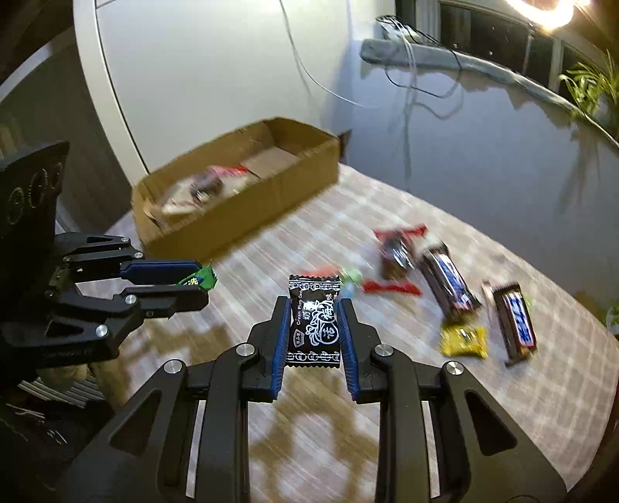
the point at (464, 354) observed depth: 0.157 m
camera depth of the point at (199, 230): 0.214 m
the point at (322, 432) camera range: 0.133 m
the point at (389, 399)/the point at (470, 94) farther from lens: The point at (470, 94)
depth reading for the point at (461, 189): 0.576 m
